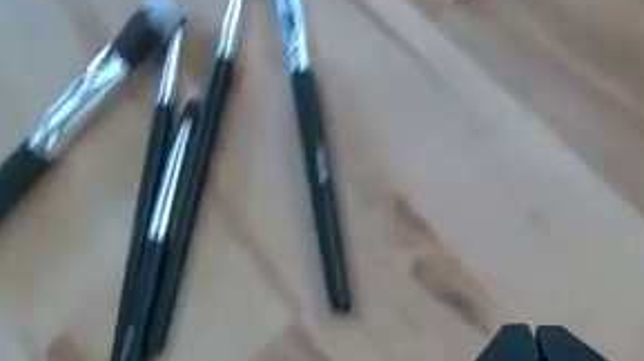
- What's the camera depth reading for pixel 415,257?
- About 0.209 m.
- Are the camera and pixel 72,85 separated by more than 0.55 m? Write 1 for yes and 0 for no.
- 0
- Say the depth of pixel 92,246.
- Around 0.281 m.
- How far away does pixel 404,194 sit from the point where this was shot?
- Depth: 0.218 m.
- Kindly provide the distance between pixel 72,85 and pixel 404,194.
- ~0.163 m
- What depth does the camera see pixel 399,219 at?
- 0.216 m.
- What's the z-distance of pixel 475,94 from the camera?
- 0.217 m, roughly.
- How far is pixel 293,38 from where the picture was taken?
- Its depth is about 0.260 m.
